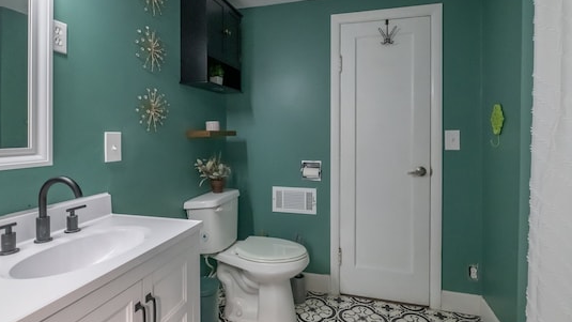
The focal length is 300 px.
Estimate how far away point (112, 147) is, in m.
1.38
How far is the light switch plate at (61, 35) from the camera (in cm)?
116.2
